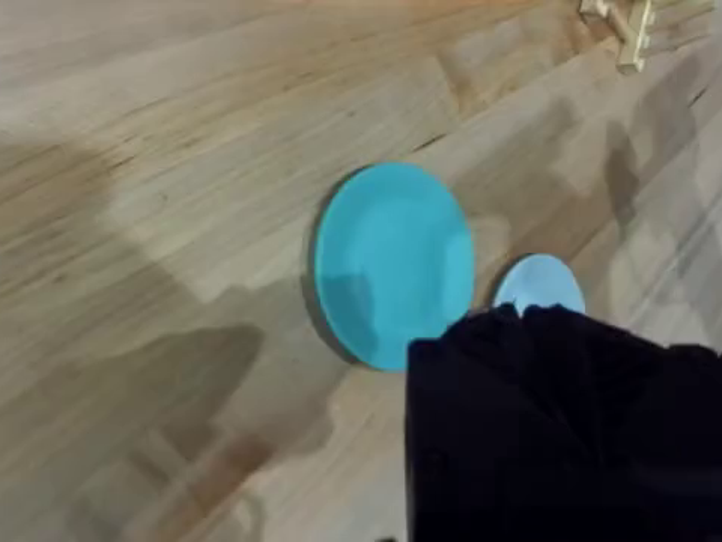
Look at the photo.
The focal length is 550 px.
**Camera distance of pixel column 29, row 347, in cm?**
20.6 cm

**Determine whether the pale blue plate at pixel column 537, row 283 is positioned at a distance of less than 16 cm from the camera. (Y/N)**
N

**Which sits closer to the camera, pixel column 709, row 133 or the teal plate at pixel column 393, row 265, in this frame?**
the teal plate at pixel column 393, row 265

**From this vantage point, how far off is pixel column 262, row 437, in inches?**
10.2 in

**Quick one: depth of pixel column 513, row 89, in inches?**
14.9 in

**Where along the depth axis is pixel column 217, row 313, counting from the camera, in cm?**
24.8 cm

